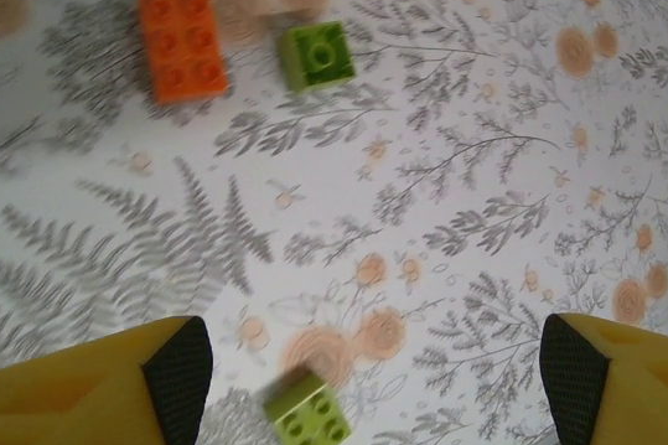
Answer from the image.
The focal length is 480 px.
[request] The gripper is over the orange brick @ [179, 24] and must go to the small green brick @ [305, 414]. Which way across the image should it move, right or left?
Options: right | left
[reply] right
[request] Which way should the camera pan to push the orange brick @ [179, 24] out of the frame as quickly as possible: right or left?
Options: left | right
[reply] right
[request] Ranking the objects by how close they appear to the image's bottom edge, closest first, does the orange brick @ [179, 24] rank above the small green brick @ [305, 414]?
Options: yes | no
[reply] no
